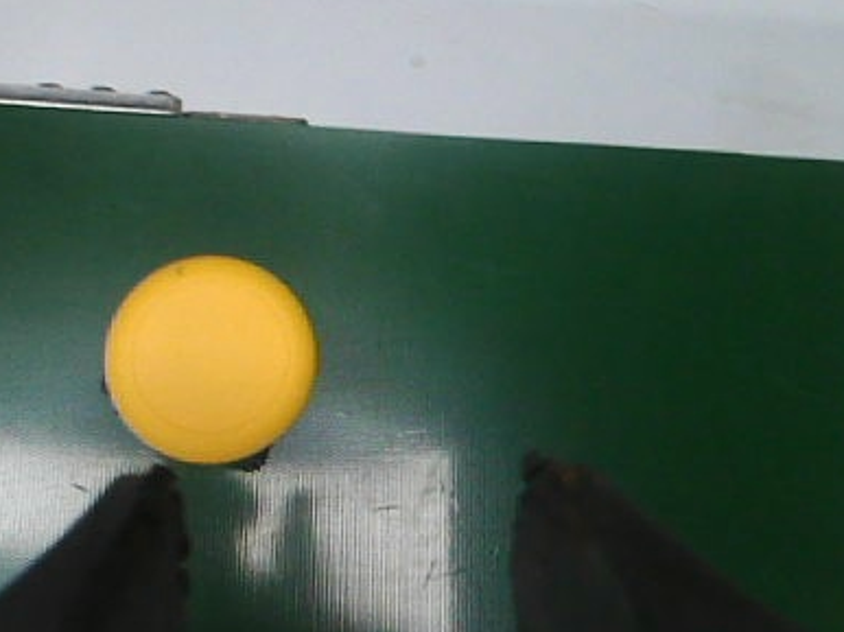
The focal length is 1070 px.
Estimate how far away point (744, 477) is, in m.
0.28
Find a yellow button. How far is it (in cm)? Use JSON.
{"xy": [208, 361], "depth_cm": 18.8}
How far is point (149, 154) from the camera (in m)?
0.28
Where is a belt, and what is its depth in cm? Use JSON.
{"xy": [628, 366], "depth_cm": 28.2}
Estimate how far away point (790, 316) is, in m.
0.29
